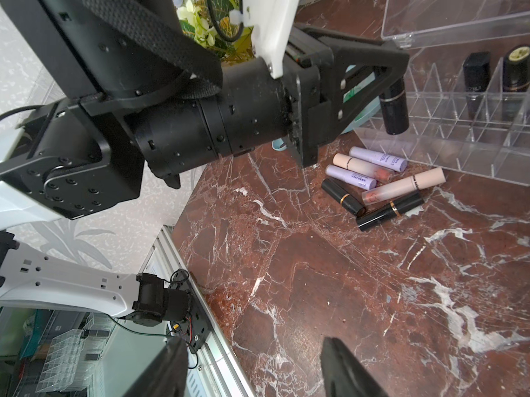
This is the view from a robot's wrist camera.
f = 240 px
How big a vertical shift, in the end effector's frame, aims the gripper at the organizer at pixel (521, 139) in centimeters? Answer in a sentence.
Answer:
According to the wrist camera, the organizer at pixel (521, 139) sits relative to the claw's center line at 4.0cm up.
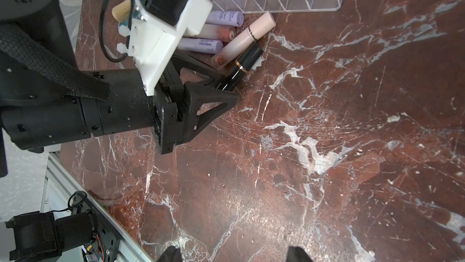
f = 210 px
How big a vertical shift, in the end effector's frame, aims the gripper at the wooden handle in centimeters? Answer in a sentence.
Answer:
According to the wrist camera, the wooden handle sits relative to the claw's center line at 10.7cm up.
